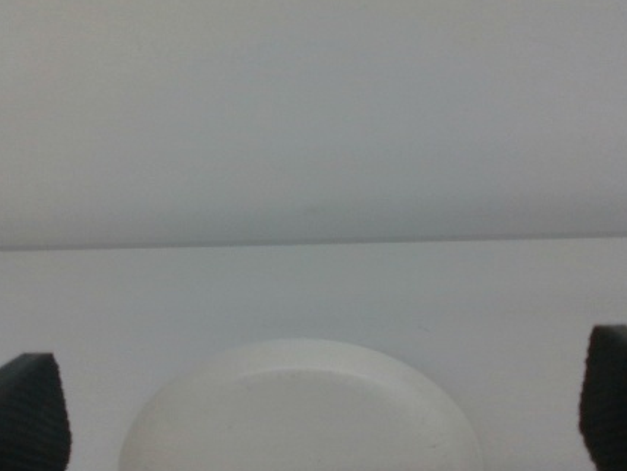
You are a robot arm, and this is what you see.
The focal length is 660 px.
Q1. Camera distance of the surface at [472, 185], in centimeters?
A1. 65.6 cm

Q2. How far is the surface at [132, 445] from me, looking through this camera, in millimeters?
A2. 375 mm

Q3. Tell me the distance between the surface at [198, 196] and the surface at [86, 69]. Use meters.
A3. 0.151 m

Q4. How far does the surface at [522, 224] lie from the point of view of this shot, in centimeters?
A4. 68.1 cm

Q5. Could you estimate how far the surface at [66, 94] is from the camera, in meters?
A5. 0.577 m

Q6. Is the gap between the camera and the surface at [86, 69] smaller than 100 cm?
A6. yep

